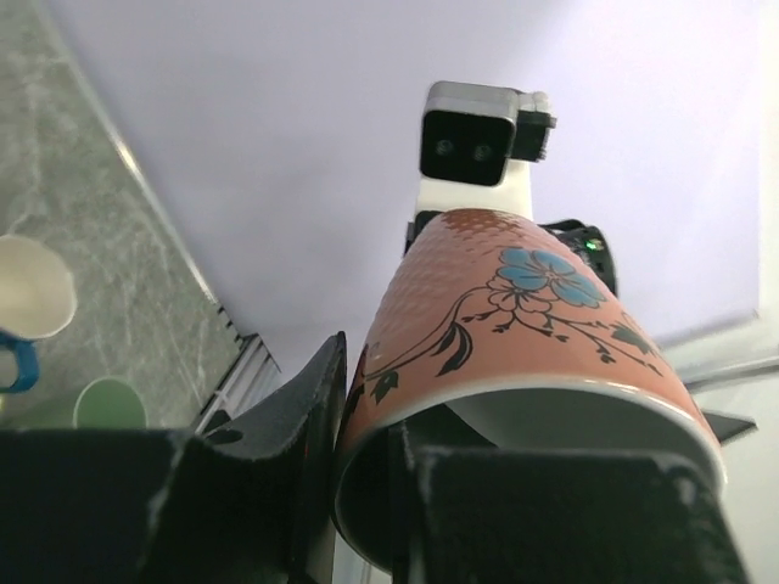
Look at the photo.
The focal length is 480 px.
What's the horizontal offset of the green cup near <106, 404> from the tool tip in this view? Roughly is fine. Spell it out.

left by two hundred fifty-eight millimetres

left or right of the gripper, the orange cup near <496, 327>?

right

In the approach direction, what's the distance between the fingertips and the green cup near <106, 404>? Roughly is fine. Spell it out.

one hundred seventeen millimetres

